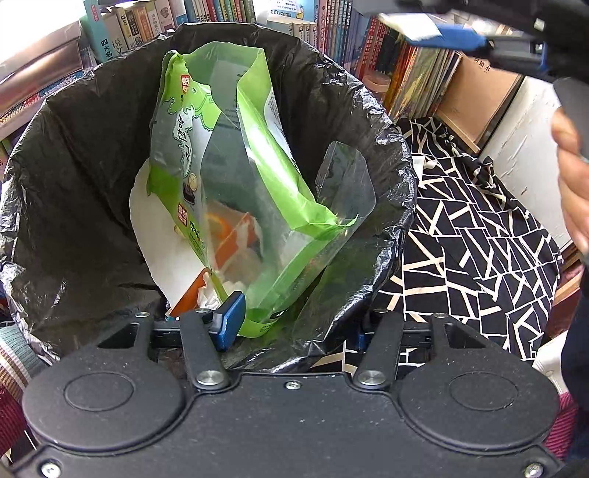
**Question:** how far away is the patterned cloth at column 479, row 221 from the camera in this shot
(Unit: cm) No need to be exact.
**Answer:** It's 49 centimeters away.

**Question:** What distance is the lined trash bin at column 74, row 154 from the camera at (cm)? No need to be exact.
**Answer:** That's 18 centimeters.

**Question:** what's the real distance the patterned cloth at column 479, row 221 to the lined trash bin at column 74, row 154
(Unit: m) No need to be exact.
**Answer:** Approximately 0.66 meters.

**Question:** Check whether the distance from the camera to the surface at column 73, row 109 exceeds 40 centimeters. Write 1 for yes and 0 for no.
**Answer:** 0

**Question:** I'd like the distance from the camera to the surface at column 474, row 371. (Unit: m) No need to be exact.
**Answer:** I'd say 0.06 meters.

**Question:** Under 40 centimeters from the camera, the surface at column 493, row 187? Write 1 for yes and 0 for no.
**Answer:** 0

